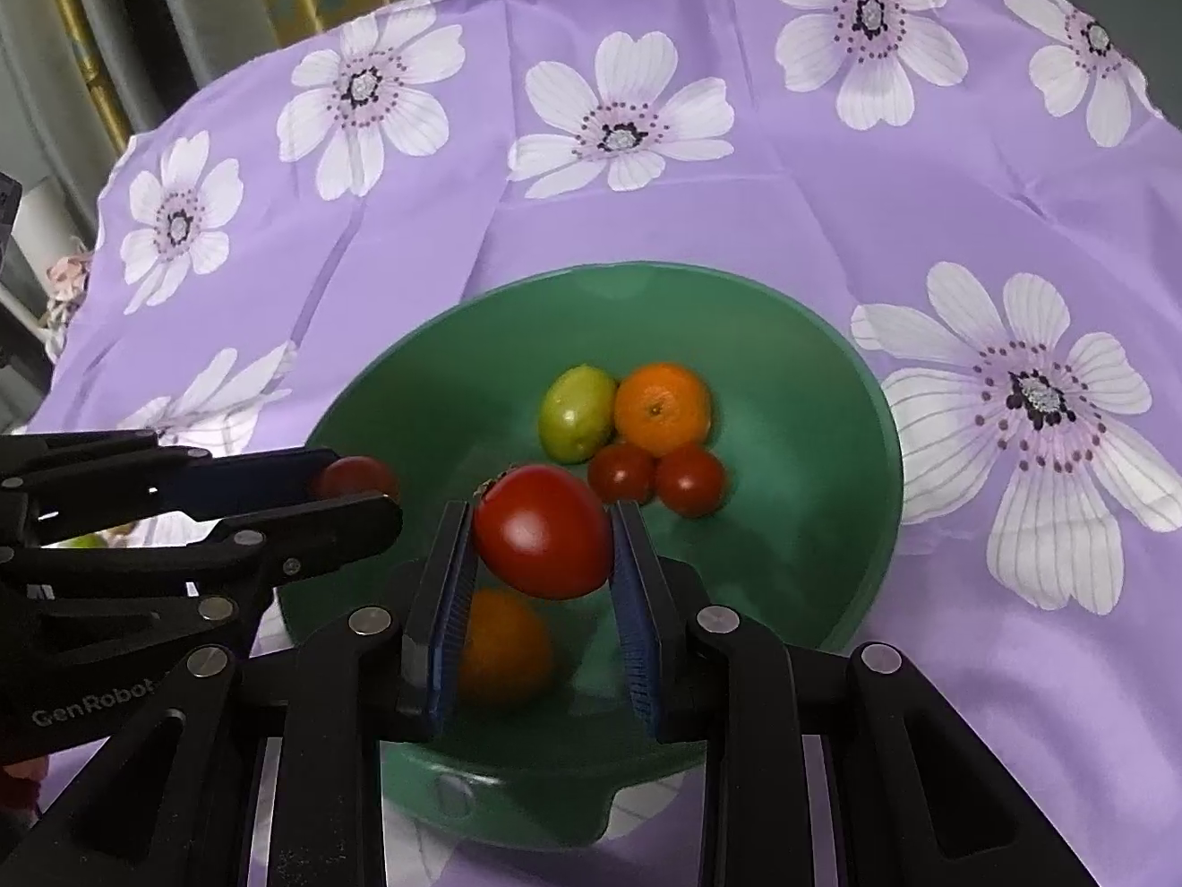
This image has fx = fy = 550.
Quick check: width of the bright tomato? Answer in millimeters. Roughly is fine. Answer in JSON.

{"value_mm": 28}

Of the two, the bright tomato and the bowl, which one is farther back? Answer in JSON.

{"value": "bowl"}

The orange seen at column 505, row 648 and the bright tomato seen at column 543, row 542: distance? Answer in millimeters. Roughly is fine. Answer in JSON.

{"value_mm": 80}

